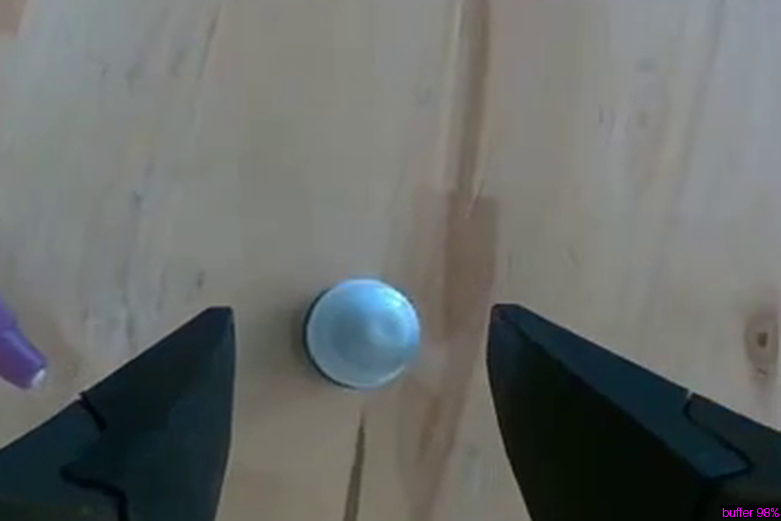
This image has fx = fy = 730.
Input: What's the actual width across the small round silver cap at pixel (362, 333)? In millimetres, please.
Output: Looks like 23 millimetres.
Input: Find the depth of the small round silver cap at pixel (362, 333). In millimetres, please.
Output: 141 millimetres or so.
